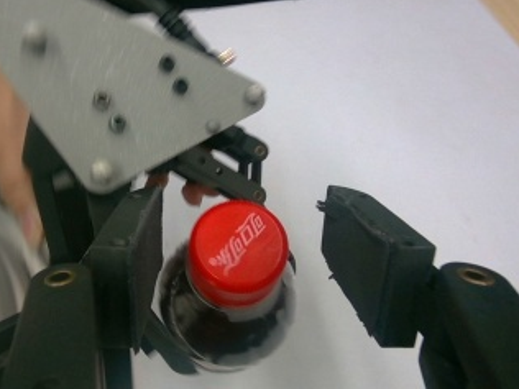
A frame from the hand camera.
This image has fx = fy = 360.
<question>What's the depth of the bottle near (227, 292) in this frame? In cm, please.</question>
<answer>about 10.7 centimetres</answer>
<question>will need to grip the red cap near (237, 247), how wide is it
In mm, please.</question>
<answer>about 30 millimetres</answer>
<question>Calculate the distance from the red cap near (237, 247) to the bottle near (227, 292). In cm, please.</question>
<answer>about 1.4 centimetres</answer>
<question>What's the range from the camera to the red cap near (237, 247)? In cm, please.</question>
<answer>about 11.0 centimetres</answer>
